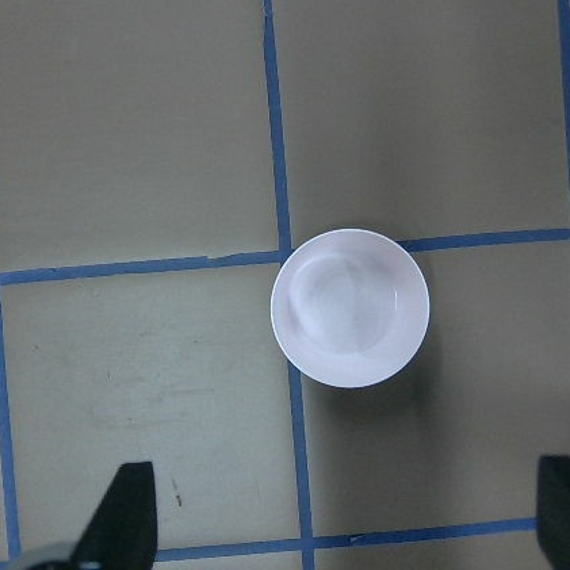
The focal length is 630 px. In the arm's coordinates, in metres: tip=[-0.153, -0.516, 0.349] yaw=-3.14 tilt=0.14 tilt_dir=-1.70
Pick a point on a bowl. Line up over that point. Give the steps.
Bowl: at (351, 305)
Spot straight below the gripper: (305, 331)
Error right in the image: about 0.038 m
Error up in the image: about 0.020 m
Image right, in the arm's axes = (cos(yaw), sin(yaw)) = (cos(-3.14), sin(-3.14)) = (-1.000, -0.002)
Image up, in the arm's axes = (-sin(yaw), cos(yaw)) = (0.002, -1.000)
Move = error right * image right + error up * image up = 0.038 * (-1.000, -0.002) + 0.020 * (0.002, -1.000) = (-0.038, -0.020) m
Goal = tip + move = (-0.153, -0.516) + (-0.038, -0.020) = (-0.191, -0.536) m
Distance to move = sqrt((-0.038)^2 + (-0.020)^2) = 0.043 m
Lined up to begin with (within 0.02 m)? 0.043 >= 0.02, so no
